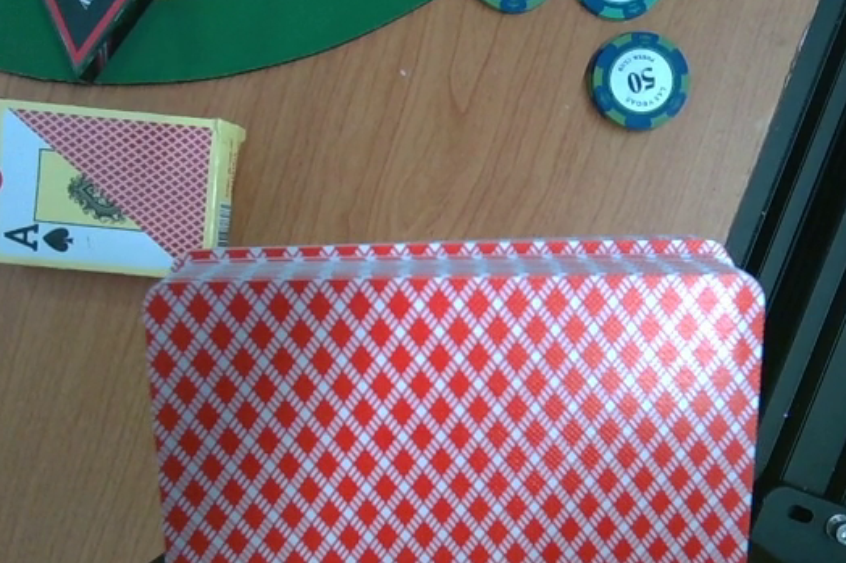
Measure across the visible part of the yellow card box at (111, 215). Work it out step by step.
Physical size ~ 6.3 cm
Edges: (106, 272), (121, 111)
Apparent size = sqrt((121 - 106)**2 + (272 - 111)**2) = 162 px
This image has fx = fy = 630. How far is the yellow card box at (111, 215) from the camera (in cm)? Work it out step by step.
Depth = focal length * physical size / apparent size = 630 * 6.3 / 162 = 24.5 cm
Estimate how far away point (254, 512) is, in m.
0.07
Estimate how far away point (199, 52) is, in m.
0.26
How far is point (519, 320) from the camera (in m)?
0.07
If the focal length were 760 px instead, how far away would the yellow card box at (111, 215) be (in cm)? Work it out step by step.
Depth = focal length * physical size / apparent size = 760 * 6.3 / 162 = 29.6 cm
